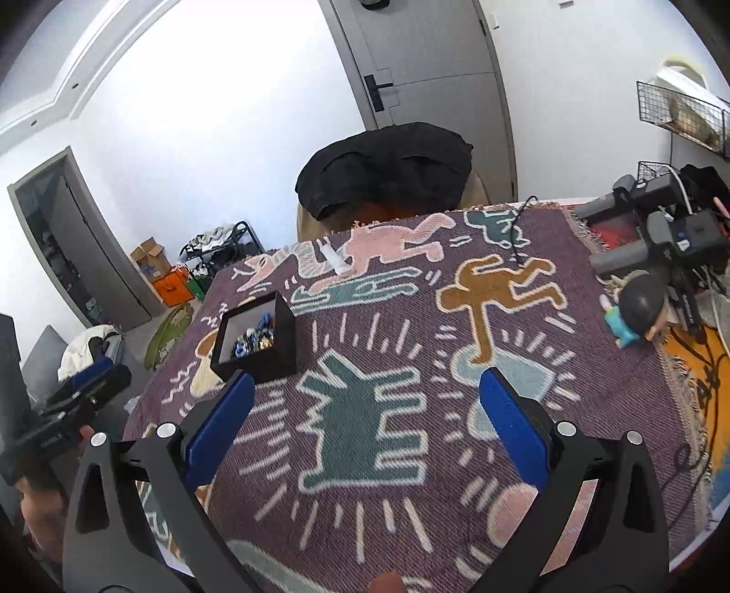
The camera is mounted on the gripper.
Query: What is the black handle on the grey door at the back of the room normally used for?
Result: It is normally used to open and close the door.
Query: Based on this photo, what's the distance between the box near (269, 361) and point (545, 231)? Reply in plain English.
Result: 47.8 centimeters
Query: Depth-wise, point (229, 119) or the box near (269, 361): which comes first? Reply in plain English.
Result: It's the box near (269, 361).
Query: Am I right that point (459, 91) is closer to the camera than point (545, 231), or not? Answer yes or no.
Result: No
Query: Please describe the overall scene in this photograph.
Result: A table draped with a purple woven cloth bearing bold cartoon-like figures stands in a white-walled room, with an open black box of small items on it. Robotic equipment is visible around the table, including black gripper jaws with blue pads in the foreground. Behind the table, a black garment hangs over a chair in front of a closed grey door, and another doorway stands to the left.
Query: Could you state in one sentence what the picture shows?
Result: The picture shows a gripper's view of a table covered with a figure-patterned purple cloth, in a white room with robotic equipment and assorted belongings around it.
